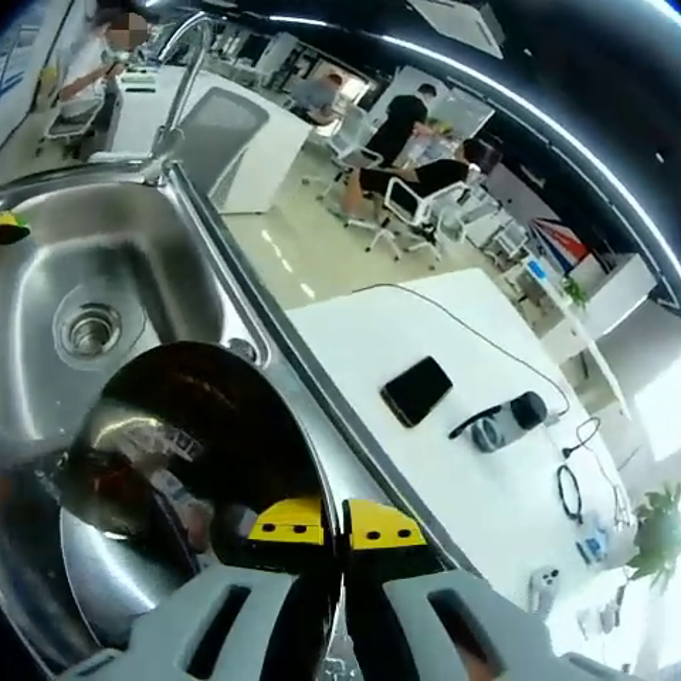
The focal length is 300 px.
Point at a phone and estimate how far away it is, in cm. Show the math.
Position in the image: (416, 390)
Opposite edges: (403, 372), (432, 409)
Size in the image = √((432 − 403)² + (409 − 372)²) = 47 px
Actual size ≈ 7.6 cm
Distance from the camera = focal length × actual size ÷ size in the image = 300 × 7.6 ÷ 47 = 48.5 cm
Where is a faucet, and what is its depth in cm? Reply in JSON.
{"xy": [166, 138], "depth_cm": 32.6}
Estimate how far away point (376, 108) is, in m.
3.649
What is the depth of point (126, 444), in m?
0.152
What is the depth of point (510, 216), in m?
4.376
